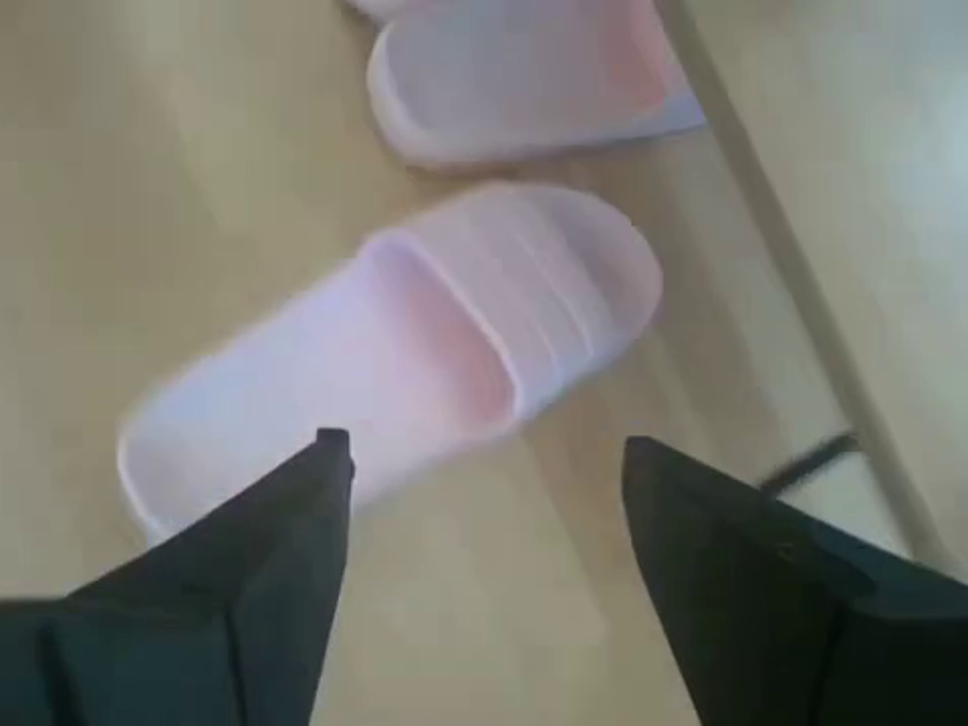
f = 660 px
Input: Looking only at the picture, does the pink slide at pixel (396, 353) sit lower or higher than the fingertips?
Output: Higher
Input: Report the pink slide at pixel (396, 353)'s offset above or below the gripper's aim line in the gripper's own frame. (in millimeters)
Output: 41 mm down
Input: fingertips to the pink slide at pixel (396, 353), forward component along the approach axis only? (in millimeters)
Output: Roughly 167 mm
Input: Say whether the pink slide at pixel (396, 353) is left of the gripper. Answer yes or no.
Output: Yes
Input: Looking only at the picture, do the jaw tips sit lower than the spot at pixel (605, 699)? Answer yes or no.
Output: No
